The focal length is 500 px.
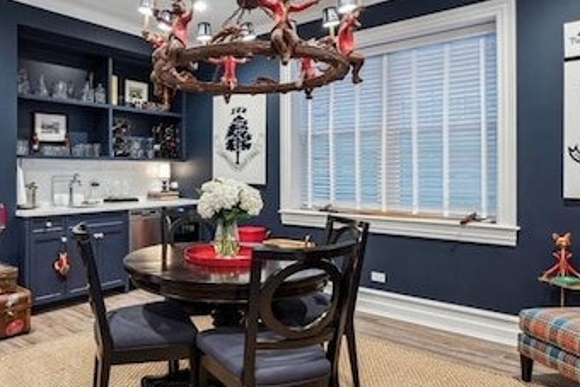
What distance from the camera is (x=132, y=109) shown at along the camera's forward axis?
17.4 ft

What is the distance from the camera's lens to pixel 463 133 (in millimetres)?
4366

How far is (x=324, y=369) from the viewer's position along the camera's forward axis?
2.15 metres

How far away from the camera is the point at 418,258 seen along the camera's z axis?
14.6 ft

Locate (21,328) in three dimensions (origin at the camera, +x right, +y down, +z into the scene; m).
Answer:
(-2.07, 1.04, 3.56)

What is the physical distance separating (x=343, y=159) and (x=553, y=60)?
72.6 inches

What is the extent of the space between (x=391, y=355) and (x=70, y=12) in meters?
4.09

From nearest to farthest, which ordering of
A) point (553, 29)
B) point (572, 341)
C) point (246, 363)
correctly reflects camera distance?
point (246, 363) < point (572, 341) < point (553, 29)

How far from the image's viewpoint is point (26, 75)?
4.47 m

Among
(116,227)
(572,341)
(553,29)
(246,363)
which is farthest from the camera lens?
(116,227)

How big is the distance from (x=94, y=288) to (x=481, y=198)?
3.22m

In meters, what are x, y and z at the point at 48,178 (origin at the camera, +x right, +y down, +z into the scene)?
(-2.51, -0.16, 4.79)

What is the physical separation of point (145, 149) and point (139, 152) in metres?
0.15

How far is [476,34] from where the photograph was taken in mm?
4261

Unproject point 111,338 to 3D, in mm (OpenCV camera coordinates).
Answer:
(-856, 691, 2283)

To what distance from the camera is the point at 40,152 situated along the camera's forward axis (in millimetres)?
4520

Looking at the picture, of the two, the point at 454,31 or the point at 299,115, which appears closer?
the point at 454,31

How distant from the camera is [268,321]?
200cm

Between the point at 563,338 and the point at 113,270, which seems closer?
the point at 563,338

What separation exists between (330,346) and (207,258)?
90 cm

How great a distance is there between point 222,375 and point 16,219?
2.86 meters

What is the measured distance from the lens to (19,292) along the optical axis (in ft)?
11.7
